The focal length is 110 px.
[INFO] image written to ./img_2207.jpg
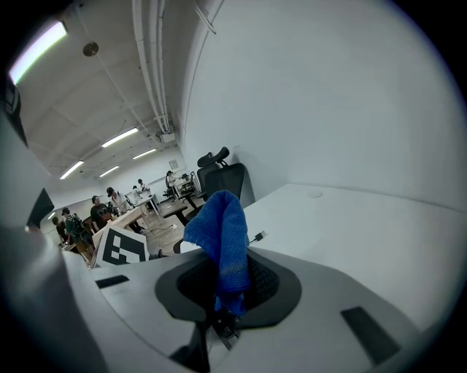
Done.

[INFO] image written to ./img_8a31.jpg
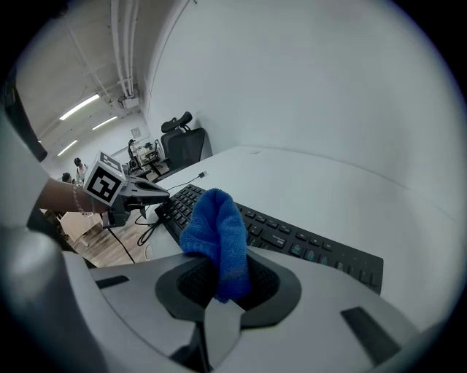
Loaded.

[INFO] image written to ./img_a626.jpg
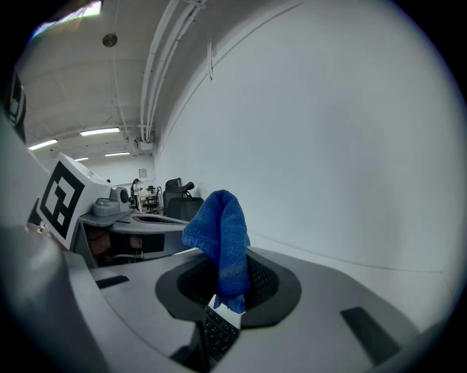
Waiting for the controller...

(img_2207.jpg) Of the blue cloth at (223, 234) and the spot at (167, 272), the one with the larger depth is the blue cloth at (223, 234).
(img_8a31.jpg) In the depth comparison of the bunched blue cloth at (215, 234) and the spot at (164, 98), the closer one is the bunched blue cloth at (215, 234).
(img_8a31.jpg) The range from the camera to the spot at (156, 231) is 8 in.
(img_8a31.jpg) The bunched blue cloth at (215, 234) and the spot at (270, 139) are 21 in apart.
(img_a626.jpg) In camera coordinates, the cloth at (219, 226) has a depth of 4 in.
